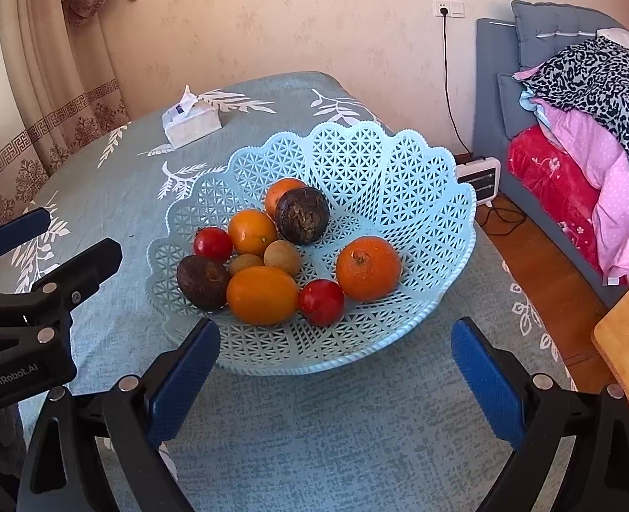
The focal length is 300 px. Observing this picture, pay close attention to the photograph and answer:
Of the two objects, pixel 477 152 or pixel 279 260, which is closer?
pixel 279 260

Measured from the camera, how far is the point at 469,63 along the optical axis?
110.0 cm

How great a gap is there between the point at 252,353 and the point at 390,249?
0.095m

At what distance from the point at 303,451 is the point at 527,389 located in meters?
0.105

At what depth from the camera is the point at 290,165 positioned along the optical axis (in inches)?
10.13

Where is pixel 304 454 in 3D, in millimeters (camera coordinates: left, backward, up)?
(6, -118, -96)

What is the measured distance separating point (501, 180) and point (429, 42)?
0.768 m

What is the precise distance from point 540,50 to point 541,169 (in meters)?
0.626

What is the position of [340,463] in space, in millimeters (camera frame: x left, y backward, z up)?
(-10, -112, -97)

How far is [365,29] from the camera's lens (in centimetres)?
96.9

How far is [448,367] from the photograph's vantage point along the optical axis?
0.132 m

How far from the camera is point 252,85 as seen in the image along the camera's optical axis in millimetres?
564

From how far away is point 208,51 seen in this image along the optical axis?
93.6cm

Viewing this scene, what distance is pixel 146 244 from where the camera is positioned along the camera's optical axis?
0.273 metres

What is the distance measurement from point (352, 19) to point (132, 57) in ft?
3.149

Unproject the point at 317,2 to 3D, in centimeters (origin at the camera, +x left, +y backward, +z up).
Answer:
(0.7, -86.7, 102.2)

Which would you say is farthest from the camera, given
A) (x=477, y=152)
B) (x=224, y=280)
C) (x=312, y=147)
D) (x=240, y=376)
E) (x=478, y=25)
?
(x=477, y=152)

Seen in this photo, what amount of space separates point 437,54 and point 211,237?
1.433 meters

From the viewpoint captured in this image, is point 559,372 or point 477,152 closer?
point 559,372

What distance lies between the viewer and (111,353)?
0.586 feet

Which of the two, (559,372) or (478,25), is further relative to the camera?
(478,25)

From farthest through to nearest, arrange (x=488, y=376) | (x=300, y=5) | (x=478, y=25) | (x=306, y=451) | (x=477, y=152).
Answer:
(x=477, y=152)
(x=478, y=25)
(x=300, y=5)
(x=306, y=451)
(x=488, y=376)

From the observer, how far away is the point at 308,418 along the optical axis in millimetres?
132
